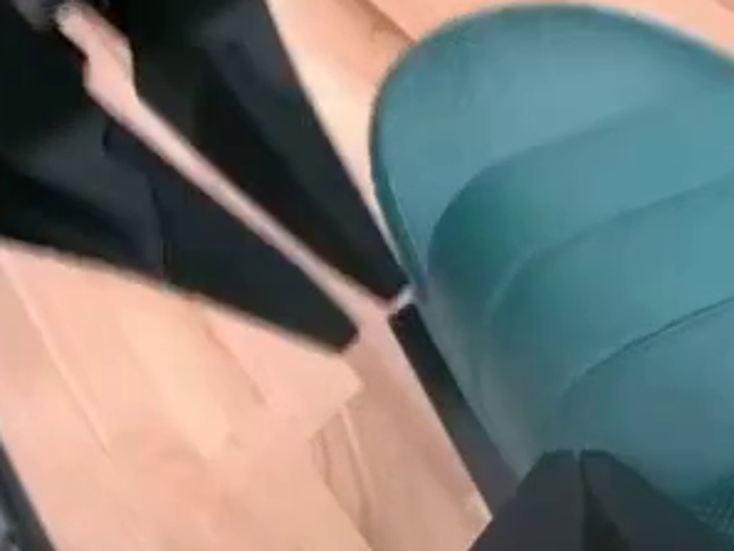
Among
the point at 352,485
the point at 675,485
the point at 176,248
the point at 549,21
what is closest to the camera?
the point at 675,485

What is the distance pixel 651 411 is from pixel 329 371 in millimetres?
307

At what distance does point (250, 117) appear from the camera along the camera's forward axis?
0.477 feet

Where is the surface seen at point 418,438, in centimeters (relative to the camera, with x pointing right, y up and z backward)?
(2.5, -7.7, -37.7)

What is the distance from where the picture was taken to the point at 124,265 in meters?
0.15

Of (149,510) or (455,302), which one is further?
(149,510)

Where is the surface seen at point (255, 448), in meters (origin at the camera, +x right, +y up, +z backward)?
(-0.055, -0.089, -0.421)

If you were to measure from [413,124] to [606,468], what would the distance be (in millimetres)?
108

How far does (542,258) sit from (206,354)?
0.34m

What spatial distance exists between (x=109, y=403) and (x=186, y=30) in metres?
0.37

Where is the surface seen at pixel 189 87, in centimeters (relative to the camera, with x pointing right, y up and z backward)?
(-3.1, 3.4, -15.7)

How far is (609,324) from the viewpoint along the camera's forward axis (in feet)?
0.40

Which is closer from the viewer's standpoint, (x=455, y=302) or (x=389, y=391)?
(x=455, y=302)

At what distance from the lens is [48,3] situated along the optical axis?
15.0 cm

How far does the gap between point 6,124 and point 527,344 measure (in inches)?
3.36

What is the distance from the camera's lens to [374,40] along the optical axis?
0.46 metres

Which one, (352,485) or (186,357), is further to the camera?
(186,357)

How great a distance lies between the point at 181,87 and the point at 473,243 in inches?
2.41

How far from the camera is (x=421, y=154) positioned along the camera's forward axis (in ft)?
0.58

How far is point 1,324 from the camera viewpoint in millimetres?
541

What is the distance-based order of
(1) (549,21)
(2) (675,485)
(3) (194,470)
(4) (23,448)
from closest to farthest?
(2) (675,485), (1) (549,21), (3) (194,470), (4) (23,448)

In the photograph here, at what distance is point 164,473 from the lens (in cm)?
44.6

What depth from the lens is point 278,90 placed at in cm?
14.6
